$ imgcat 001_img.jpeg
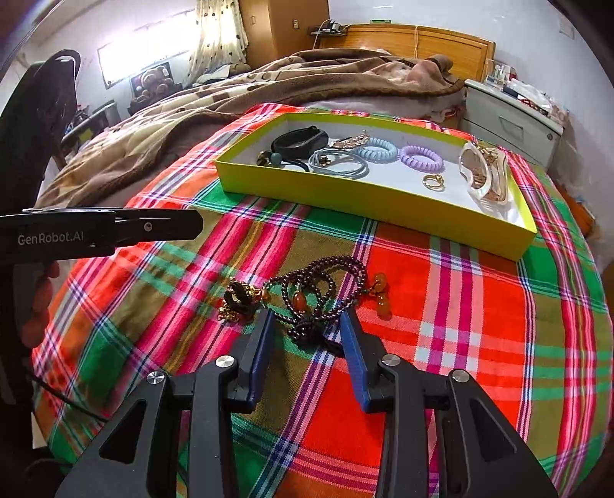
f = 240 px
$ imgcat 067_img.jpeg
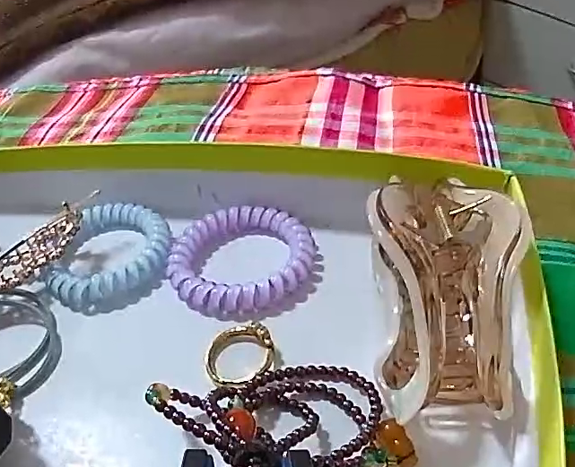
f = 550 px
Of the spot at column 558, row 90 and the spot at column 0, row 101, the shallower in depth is the spot at column 0, row 101.
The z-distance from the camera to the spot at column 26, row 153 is 222 mm.
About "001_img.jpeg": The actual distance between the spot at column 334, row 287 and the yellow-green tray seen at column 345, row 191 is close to 68 mm.
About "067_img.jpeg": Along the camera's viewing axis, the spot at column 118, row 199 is 224 mm out.
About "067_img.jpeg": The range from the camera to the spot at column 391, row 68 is 726 mm.
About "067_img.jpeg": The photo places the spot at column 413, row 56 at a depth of 746 mm.
